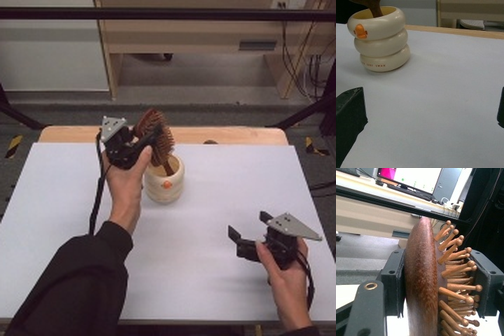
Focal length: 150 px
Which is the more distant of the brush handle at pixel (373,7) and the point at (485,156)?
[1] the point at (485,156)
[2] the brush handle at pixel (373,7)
2
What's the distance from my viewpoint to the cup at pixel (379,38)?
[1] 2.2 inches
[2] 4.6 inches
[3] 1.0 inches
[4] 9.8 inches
4
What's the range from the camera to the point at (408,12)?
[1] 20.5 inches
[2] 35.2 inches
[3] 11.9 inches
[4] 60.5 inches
4
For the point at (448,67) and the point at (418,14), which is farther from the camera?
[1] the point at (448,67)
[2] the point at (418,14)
2
